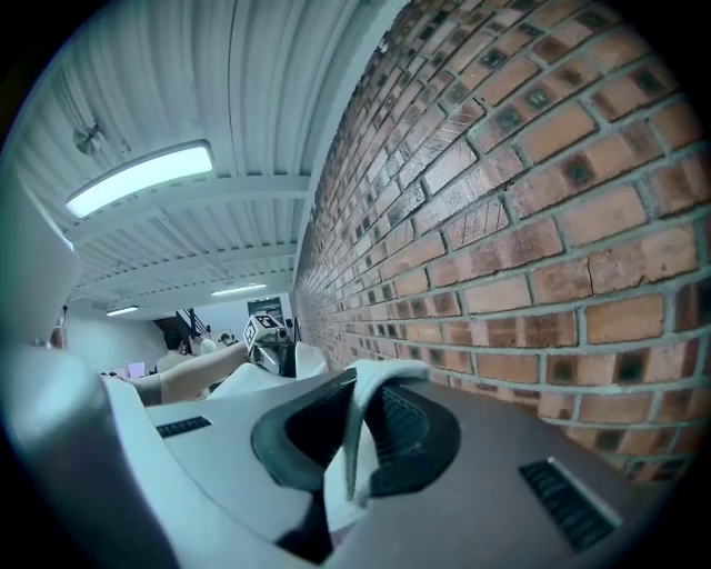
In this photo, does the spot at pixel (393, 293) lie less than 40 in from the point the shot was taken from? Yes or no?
yes
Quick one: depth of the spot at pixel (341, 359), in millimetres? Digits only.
1071
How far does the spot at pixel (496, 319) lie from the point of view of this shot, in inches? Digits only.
8.9
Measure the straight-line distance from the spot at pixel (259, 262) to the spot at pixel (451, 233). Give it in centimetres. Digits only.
346.1
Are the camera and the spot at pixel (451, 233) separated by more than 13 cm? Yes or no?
yes
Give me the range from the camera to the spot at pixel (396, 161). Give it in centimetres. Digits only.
36.4
